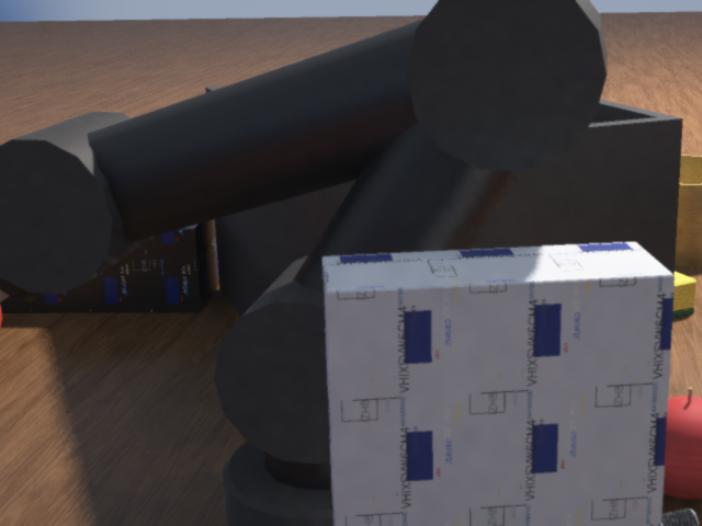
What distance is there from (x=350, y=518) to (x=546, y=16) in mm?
270

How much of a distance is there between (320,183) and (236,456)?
19.7 cm

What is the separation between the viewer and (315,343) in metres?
0.631

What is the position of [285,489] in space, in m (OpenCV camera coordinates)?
(-0.041, 0.141, 0.680)

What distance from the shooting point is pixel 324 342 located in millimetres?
629

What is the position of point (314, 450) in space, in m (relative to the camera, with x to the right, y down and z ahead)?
(-0.022, 0.112, 0.651)

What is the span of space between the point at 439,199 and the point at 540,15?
0.117m

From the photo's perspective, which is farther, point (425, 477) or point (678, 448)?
point (678, 448)

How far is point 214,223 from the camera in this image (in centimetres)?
118.1

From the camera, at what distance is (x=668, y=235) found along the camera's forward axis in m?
0.883

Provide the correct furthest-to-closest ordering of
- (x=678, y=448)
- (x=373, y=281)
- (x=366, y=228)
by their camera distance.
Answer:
(x=678, y=448)
(x=366, y=228)
(x=373, y=281)

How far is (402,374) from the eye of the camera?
0.515 meters

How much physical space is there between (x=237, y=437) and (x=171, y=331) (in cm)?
25.8

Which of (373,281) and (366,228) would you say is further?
(366,228)

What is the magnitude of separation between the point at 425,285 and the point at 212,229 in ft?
2.268

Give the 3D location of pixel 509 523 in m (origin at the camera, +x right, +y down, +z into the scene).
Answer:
(0.079, 0.130, 0.541)

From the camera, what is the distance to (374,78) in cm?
61.0

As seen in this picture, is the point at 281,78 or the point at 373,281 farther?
the point at 281,78

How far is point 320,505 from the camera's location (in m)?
0.659

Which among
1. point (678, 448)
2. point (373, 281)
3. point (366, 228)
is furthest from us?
point (678, 448)

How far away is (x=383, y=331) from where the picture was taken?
508 mm

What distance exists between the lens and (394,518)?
53.7 centimetres

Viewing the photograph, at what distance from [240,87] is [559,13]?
0.210 metres
